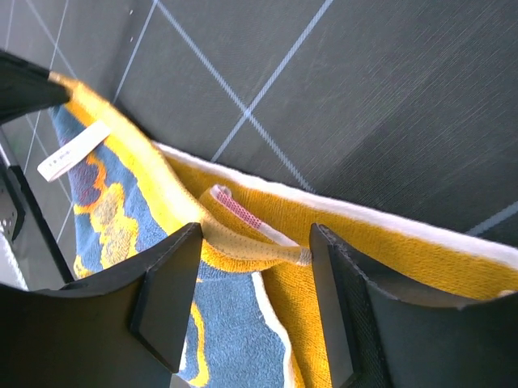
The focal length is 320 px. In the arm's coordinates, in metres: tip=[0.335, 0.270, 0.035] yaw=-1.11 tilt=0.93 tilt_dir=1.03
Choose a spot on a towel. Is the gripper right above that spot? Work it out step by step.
Towel: pixel (256, 335)
Where the gripper would land: (267, 227)
Error right in the picture ≈ -0.007 m
Error up in the picture ≈ -0.061 m
Picture right, in the arm's axes = (cos(yaw), sin(yaw)) = (cos(-1.11), sin(-1.11)) = (0.445, -0.896)
Picture up, in the arm's axes = (-sin(yaw), cos(yaw)) = (0.896, 0.445)
Move = error right × picture right + error up × picture up = -0.007 × (0.445, -0.896) + (-0.061) × (0.896, 0.445) = (-0.058, -0.021) m
Target = tip + move = (0.335, 0.270) + (-0.058, -0.021) = (0.277, 0.249) m
Length of the move = √((-0.058)² + (-0.021)²) = 0.062 m
Lined up (within 0.02 m)? 0.062 ≥ 0.02, so no
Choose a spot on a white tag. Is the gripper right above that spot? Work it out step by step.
White tag: pixel (74, 151)
Where the gripper would land: (267, 227)
Error right in the picture ≈ -0.155 m
Error up in the picture ≈ 0.037 m
Picture right, in the arm's axes = (cos(yaw), sin(yaw)) = (cos(-1.11), sin(-1.11)) = (0.445, -0.896)
Picture up, in the arm's axes = (-sin(yaw), cos(yaw)) = (0.896, 0.445)
Move = error right × picture right + error up × picture up = -0.155 × (0.445, -0.896) + 0.037 × (0.896, 0.445) = (-0.036, 0.155) m
Target = tip + move = (0.335, 0.270) + (-0.036, 0.155) = (0.299, 0.425) m
Length of the move = √((-0.036)² + 0.155²) = 0.159 m
Lined up (within 0.02 m)? 0.159 ≥ 0.02, so no
